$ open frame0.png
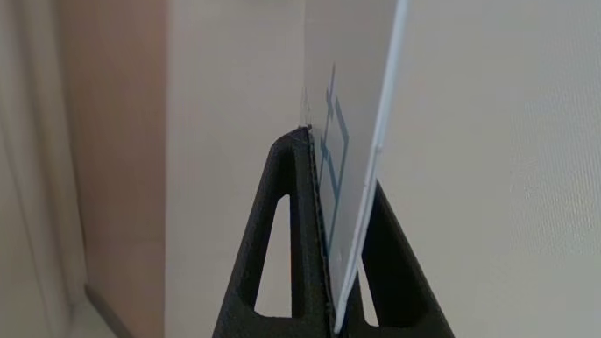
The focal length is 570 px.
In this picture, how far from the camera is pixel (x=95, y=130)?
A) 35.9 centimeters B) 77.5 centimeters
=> B
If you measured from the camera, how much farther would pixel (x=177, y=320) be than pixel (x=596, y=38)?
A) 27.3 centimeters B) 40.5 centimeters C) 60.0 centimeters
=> B
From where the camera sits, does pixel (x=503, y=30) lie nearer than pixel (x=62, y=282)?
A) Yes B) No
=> A
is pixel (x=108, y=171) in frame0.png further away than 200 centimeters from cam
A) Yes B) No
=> B
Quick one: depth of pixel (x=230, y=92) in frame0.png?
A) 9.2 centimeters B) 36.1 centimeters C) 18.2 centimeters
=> B
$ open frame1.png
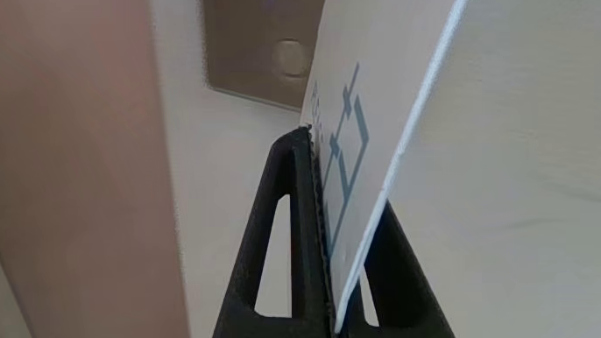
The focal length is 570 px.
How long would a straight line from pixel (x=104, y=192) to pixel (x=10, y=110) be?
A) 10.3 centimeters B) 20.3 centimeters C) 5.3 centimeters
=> A
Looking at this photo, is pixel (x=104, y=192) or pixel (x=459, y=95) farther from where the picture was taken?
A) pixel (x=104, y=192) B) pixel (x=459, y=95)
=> A
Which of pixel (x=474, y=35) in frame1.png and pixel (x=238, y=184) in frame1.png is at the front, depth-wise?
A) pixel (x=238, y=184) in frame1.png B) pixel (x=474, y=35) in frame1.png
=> B
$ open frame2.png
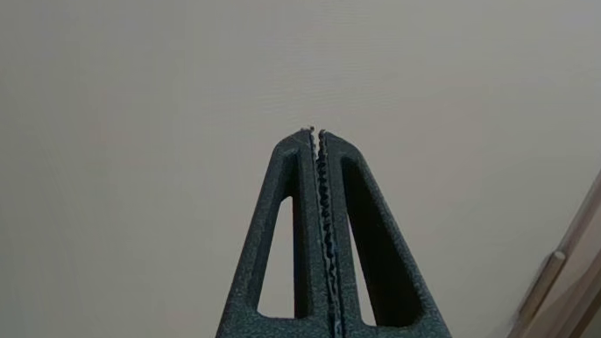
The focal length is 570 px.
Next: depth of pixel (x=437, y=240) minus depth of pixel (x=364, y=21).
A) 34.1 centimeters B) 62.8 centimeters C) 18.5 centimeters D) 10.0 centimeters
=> C
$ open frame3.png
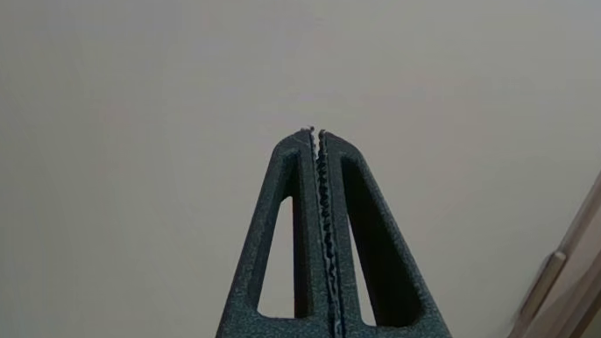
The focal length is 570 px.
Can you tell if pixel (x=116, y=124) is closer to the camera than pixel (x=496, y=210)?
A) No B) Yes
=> B
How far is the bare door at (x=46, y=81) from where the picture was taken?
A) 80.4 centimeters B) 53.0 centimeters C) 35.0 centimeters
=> B
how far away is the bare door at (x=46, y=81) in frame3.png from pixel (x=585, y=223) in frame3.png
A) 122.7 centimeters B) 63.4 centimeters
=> B
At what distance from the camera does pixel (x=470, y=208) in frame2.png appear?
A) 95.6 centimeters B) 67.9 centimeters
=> B
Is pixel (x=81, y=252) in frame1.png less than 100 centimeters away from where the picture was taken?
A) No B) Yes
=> B
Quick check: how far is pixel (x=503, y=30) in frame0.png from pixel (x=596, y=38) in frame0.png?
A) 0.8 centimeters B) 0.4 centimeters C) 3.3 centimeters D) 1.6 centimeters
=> C
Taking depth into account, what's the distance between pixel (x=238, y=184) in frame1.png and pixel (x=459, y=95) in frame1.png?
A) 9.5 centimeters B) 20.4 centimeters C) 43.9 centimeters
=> A
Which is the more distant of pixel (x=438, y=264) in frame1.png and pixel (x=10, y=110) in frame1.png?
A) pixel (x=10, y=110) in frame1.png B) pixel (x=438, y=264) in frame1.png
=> A
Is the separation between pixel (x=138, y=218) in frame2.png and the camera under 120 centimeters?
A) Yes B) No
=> A
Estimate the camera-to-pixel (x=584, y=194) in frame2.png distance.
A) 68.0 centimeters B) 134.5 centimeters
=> A
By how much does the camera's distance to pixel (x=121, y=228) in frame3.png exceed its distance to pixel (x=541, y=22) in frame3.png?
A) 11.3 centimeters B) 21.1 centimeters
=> A
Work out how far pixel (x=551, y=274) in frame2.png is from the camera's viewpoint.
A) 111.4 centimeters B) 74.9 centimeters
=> B
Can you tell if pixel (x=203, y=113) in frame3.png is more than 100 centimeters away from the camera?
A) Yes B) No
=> B
